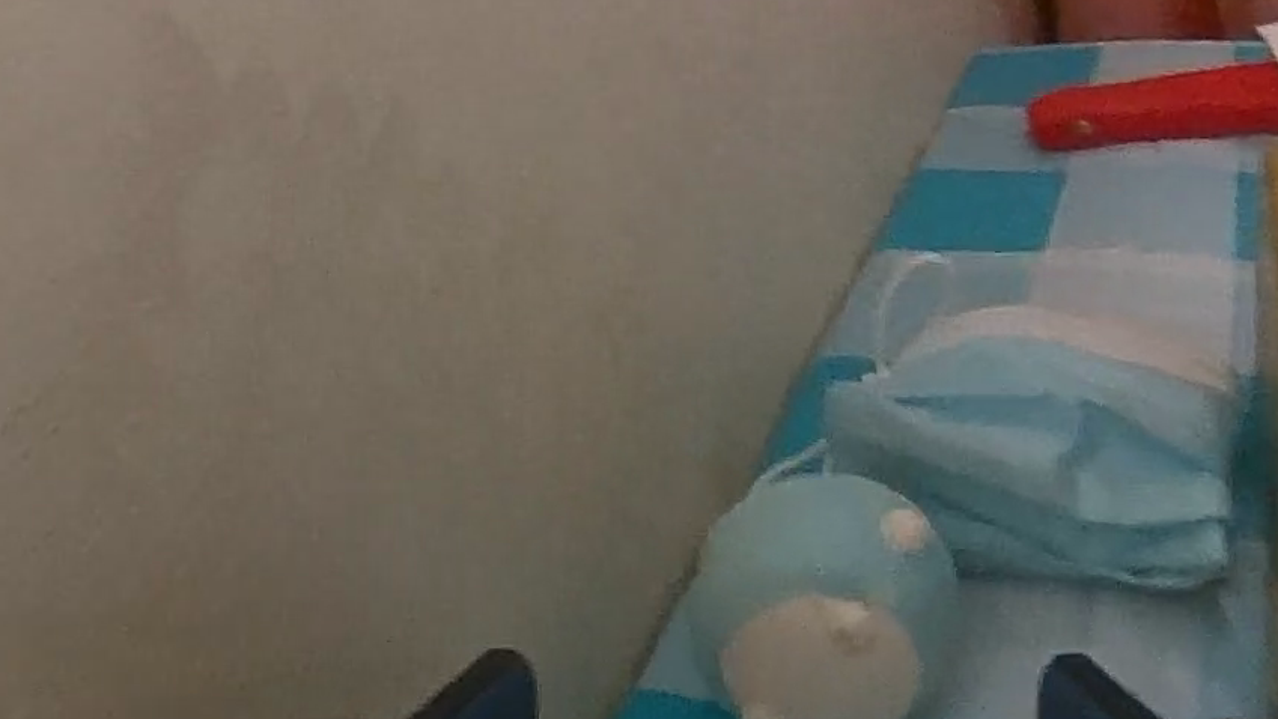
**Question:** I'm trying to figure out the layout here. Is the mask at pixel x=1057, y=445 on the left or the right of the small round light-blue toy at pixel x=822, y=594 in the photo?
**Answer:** right

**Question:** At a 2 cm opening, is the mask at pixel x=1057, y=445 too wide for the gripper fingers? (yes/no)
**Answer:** yes

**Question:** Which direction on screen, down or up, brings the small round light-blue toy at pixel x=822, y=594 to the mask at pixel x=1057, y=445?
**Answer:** up

